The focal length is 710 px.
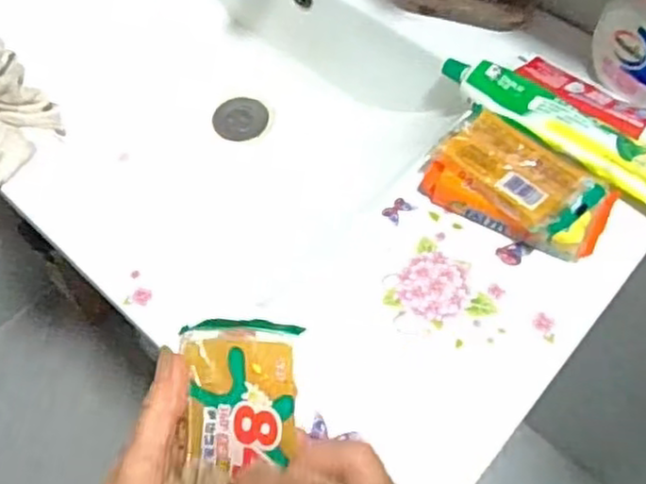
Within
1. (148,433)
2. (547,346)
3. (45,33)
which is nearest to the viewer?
(148,433)

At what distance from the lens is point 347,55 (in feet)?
2.378

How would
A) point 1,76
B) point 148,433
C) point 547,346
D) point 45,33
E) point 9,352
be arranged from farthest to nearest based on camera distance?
point 9,352
point 45,33
point 1,76
point 547,346
point 148,433

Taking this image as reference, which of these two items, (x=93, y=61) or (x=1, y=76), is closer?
(x=1, y=76)

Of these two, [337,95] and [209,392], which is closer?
[209,392]

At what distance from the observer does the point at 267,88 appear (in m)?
0.777

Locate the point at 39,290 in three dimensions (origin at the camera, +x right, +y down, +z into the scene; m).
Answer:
(-0.534, 0.089, 1.318)

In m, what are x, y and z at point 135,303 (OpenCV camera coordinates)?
(-0.135, 0.043, 0.507)

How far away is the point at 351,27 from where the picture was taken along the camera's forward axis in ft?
2.307

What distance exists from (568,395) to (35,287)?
94.2 cm

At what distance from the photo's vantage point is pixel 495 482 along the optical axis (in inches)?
47.58

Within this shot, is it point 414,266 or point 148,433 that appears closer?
point 148,433

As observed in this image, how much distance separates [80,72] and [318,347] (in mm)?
424

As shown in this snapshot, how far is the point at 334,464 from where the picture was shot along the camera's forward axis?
31.0 cm

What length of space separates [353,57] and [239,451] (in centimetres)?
48.7

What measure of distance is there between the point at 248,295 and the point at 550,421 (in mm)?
828

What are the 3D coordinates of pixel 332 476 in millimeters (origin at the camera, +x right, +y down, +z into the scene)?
(3, 98, 309)

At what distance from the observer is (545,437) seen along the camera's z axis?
120.3 centimetres

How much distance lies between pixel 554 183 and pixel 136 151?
427 mm

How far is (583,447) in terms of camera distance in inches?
45.28

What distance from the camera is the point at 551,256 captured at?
0.529m

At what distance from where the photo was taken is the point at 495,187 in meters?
0.507

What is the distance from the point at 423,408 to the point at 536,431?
0.811m
